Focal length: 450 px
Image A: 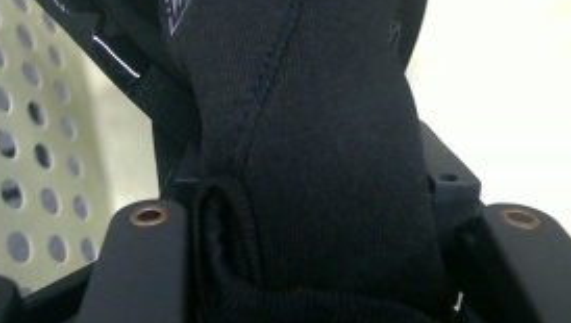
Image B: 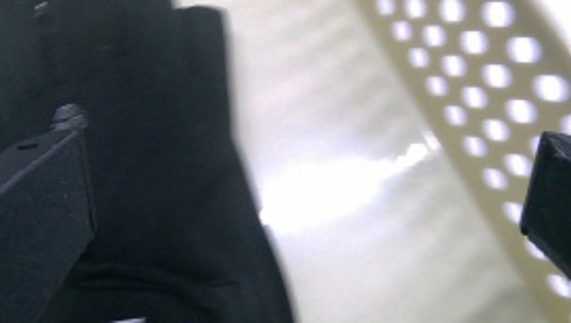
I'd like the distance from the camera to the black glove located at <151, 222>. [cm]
15.3 cm

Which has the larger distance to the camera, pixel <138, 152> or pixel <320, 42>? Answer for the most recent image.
Pixel <320, 42>

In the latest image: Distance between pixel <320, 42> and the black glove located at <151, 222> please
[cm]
11.8 cm

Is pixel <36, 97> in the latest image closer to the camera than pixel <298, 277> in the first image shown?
No

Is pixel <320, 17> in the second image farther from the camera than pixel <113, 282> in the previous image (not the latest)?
Yes

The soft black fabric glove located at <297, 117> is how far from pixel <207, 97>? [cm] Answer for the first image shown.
1.7 cm

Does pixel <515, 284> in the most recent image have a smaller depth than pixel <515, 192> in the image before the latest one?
No

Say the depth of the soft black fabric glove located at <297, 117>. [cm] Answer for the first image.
7.4 cm

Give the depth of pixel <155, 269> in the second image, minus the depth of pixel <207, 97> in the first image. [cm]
6.7 cm

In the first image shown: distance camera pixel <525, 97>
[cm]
15.5 cm

